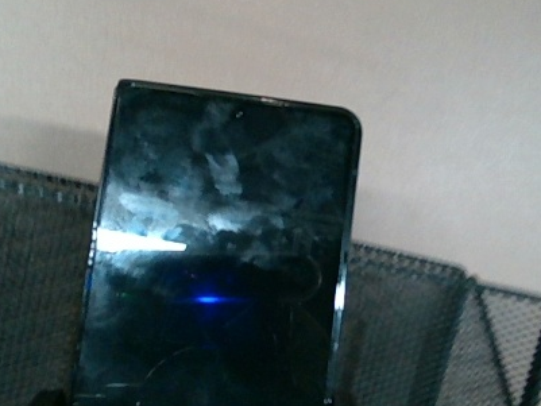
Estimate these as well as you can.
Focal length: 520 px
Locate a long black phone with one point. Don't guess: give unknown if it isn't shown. [217, 287]
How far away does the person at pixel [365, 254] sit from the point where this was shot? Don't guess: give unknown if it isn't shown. unknown
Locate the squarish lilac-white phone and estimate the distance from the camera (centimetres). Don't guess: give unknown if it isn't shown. unknown
